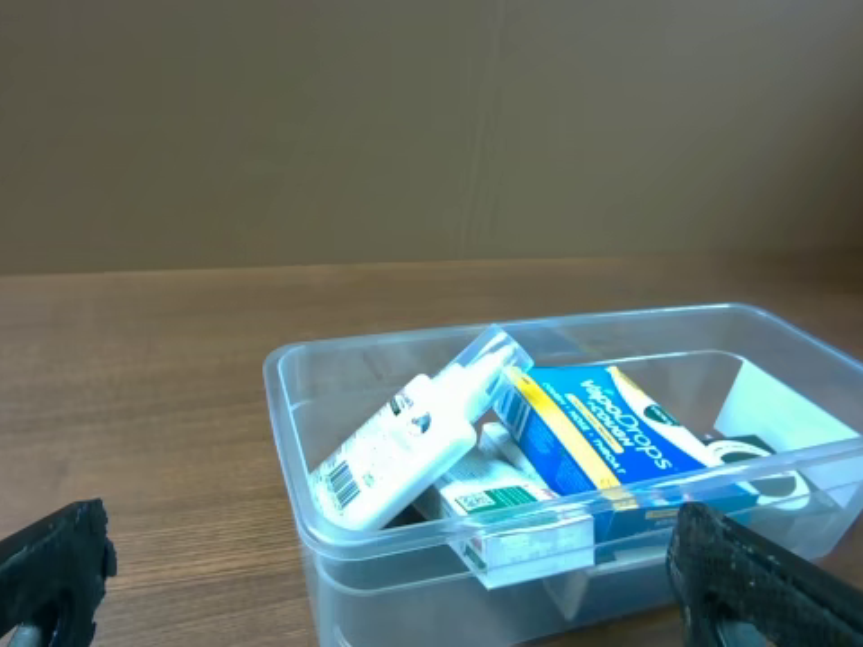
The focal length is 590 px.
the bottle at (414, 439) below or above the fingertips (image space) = above
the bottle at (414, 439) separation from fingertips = 17.8cm
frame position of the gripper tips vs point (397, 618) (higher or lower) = higher
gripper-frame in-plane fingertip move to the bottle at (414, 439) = right: 1.0cm / down: 9.5cm
